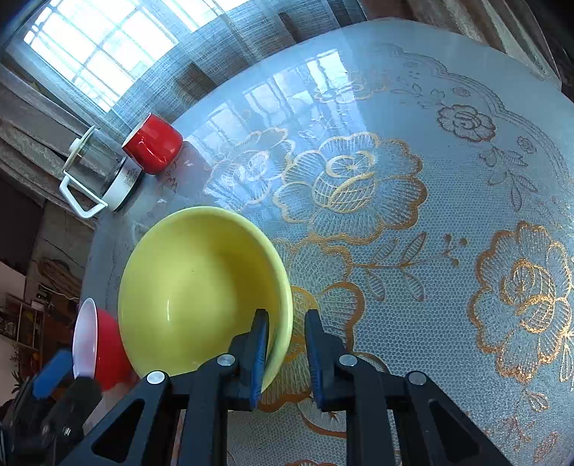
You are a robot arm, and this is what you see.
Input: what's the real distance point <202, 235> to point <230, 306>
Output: 1.9 inches
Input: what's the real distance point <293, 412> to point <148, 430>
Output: 3.6 inches
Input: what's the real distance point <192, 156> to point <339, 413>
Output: 13.6 inches
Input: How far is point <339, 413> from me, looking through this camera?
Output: 3.6 inches
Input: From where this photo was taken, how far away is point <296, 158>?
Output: 7.7 inches
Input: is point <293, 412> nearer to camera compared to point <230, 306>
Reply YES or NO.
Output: YES
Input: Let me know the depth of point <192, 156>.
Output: 12.2 inches
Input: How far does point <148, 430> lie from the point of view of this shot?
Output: 1.4 inches
